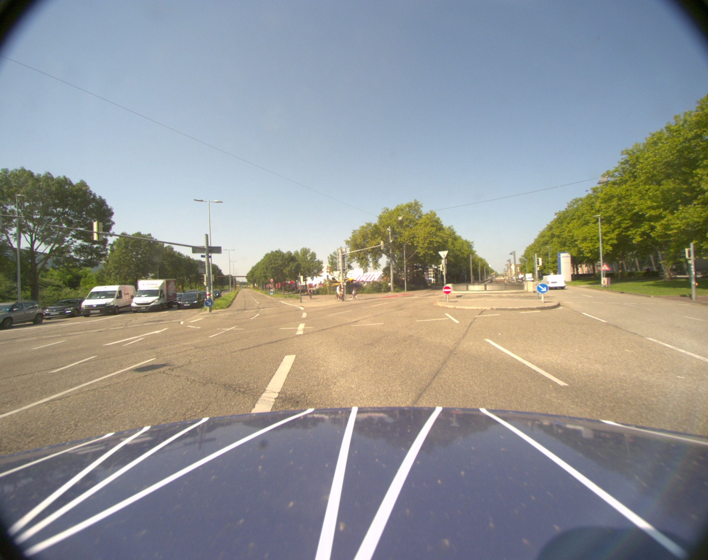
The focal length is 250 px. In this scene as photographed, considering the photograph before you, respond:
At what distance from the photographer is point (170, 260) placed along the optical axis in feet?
192

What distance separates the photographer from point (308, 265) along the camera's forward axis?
161 feet

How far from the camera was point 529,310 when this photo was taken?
13072 millimetres

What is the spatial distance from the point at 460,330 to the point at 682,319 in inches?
389

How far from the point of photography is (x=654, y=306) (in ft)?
46.2

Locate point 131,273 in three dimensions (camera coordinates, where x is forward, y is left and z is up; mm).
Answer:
(42562, 38368, 1548)

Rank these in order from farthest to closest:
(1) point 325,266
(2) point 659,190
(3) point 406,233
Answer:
1. (1) point 325,266
2. (3) point 406,233
3. (2) point 659,190

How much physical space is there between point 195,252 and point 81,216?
45.4ft

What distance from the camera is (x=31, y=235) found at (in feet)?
74.0

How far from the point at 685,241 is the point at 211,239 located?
39543 mm

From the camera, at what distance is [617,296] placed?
67.3 feet

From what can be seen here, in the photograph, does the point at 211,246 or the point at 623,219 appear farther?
the point at 623,219

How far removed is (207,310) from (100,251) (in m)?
15.3

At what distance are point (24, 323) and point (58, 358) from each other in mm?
14803

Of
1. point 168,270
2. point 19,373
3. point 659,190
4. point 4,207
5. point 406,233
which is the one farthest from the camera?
point 168,270

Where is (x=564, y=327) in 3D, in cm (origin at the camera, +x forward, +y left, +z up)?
(904, -761, -161)

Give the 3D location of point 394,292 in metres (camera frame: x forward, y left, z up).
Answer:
(43.61, -6.89, -1.68)

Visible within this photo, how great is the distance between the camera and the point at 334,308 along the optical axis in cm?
2037

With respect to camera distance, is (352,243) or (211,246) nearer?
(211,246)

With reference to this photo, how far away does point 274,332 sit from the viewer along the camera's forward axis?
10020mm

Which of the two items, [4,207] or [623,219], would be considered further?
[623,219]

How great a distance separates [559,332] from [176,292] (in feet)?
108

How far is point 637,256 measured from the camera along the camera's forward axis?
33.0 m
